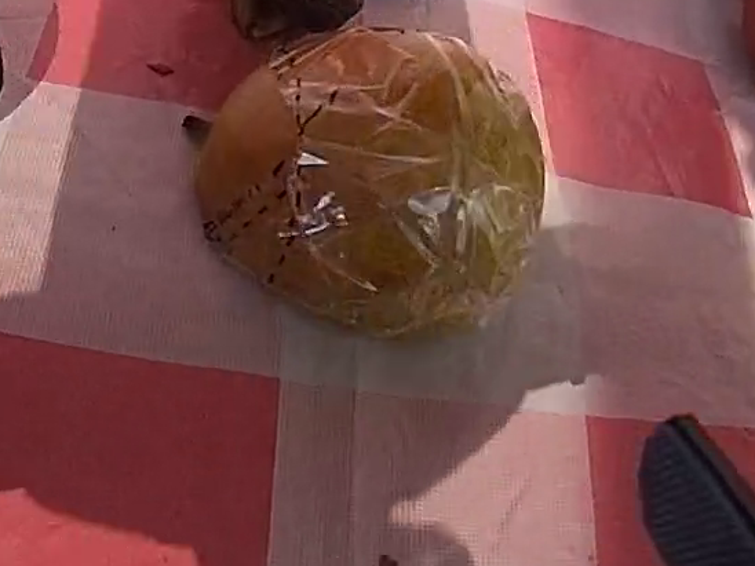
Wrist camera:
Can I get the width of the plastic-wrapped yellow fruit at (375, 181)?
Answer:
Approximately 2.3 inches.
